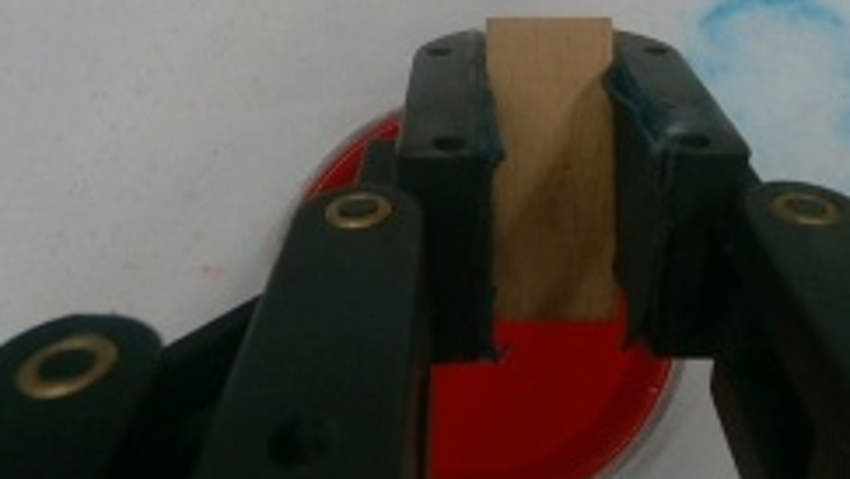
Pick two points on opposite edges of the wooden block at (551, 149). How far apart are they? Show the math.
Real size ≈ 4.0 cm
Edge pixels: (548, 17), (555, 315)
Size in the image = √((555 − 548)² + (315 − 17)²) = 298 px
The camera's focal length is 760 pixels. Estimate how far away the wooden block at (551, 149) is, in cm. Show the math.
Distance from the camera = focal length × real size ÷ size in the image = 760 × 4.0 ÷ 298 = 10.2 cm
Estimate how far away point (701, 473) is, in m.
0.146
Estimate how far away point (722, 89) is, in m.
0.163
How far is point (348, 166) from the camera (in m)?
0.148
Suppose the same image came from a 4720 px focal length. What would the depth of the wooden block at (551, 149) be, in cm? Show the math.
Distance from the camera = focal length × real size ÷ size in the image = 4720 × 4.0 ÷ 298 = 63.4 cm
